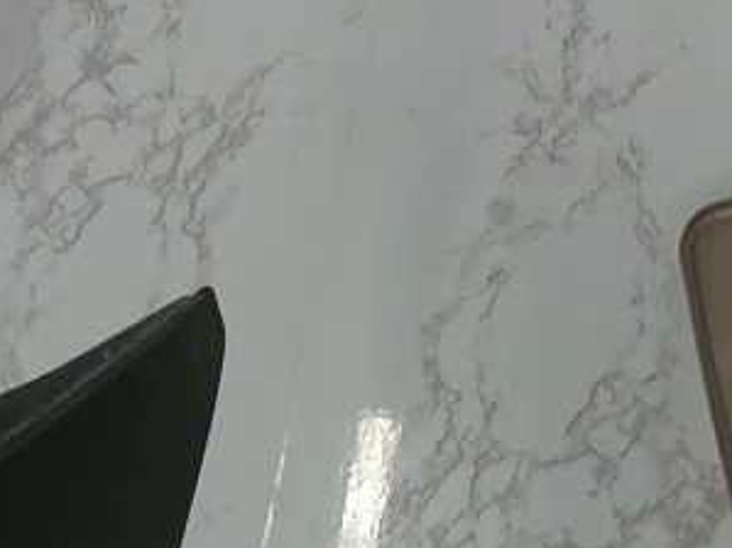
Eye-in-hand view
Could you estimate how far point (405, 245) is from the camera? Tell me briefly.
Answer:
Seen from the camera, point (405, 245) lies at a depth of 43.9 centimeters.
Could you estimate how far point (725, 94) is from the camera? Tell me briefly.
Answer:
Seen from the camera, point (725, 94) lies at a depth of 40.5 centimeters.
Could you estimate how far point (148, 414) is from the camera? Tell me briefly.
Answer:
Seen from the camera, point (148, 414) lies at a depth of 12.7 centimeters.
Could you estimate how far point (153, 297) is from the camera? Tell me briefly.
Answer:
Seen from the camera, point (153, 297) lies at a depth of 47.6 centimeters.
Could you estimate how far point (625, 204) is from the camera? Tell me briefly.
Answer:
Seen from the camera, point (625, 204) lies at a depth of 41.0 centimeters.
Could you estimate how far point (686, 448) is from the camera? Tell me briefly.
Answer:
Seen from the camera, point (686, 448) lies at a depth of 38.1 centimeters.
